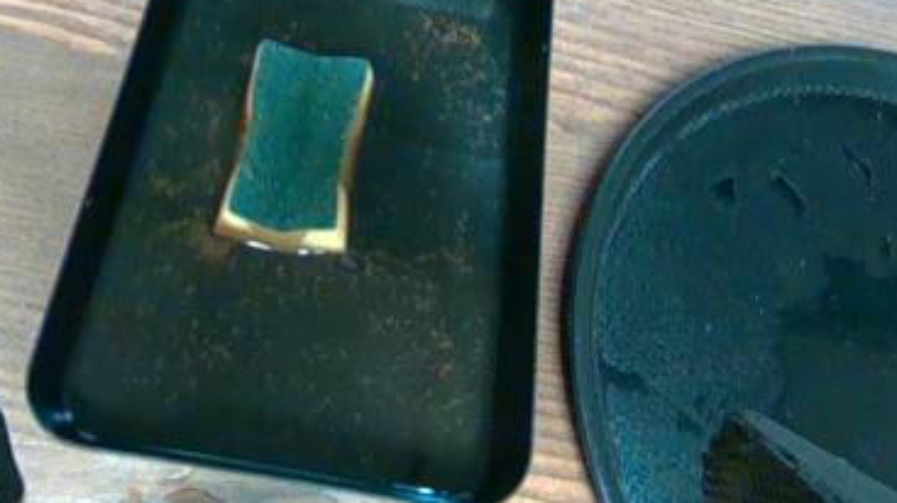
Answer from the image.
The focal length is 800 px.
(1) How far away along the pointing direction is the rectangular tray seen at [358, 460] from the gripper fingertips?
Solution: 0.165 meters.
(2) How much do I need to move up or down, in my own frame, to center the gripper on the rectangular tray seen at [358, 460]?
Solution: You need 0.174 meters down.
